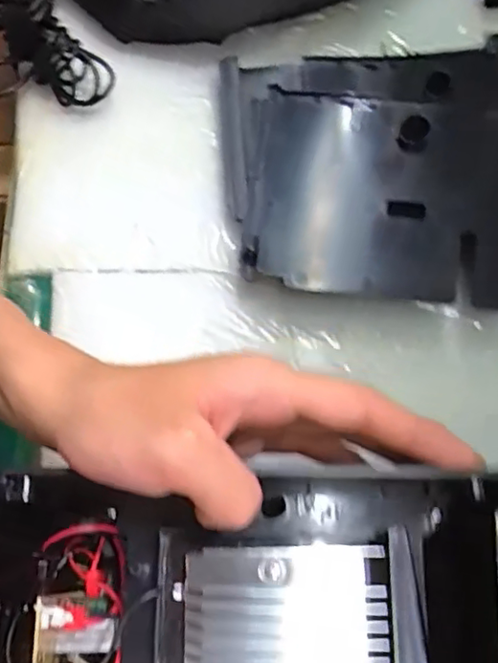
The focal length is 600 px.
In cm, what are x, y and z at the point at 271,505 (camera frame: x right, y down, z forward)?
(0.9, 7.1, 23.9)

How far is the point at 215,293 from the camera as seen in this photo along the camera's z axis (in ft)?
1.264

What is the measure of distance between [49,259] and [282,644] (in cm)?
27.6

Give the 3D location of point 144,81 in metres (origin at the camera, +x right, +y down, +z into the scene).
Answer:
(-0.071, -0.166, 0.432)

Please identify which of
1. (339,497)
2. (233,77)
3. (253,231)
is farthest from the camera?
(233,77)

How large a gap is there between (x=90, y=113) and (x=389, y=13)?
212 millimetres

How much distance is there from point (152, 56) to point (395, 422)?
33.5 centimetres

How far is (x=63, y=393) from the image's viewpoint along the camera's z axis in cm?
21.2

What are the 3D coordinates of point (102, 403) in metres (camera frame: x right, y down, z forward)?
(-0.050, 0.025, 0.203)

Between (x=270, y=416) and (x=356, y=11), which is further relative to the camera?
(x=356, y=11)

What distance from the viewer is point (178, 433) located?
187 millimetres

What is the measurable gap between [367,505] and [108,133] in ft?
1.007

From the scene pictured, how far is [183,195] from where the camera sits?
0.405 metres

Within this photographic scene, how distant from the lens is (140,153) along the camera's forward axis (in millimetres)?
418

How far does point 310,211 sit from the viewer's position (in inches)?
14.14

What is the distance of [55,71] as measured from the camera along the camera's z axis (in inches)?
16.47

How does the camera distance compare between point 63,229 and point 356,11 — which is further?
point 356,11

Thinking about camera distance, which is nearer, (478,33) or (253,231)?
(253,231)

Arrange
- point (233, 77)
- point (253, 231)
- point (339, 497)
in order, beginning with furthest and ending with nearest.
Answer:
point (233, 77), point (253, 231), point (339, 497)

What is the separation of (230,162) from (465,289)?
168mm

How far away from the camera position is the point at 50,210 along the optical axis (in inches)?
15.78

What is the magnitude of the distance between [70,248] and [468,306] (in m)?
0.242

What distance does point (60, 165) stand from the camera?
415 millimetres
